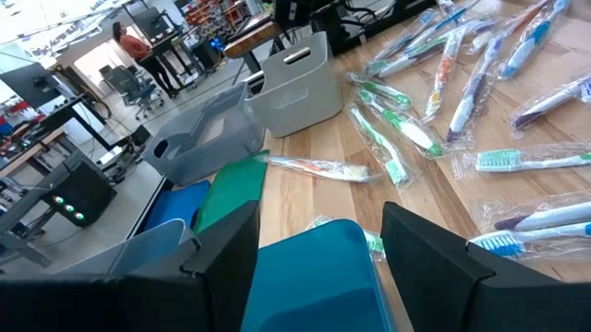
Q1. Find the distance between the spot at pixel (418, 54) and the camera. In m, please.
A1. The spot at pixel (418, 54) sits about 0.467 metres away.

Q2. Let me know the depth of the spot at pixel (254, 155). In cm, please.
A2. That's 48.7 centimetres.

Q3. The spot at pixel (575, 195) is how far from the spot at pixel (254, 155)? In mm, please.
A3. Roughly 388 millimetres.

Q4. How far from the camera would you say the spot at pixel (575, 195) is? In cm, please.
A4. I'd say 20.8 centimetres.

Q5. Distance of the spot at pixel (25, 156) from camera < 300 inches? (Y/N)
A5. Y.

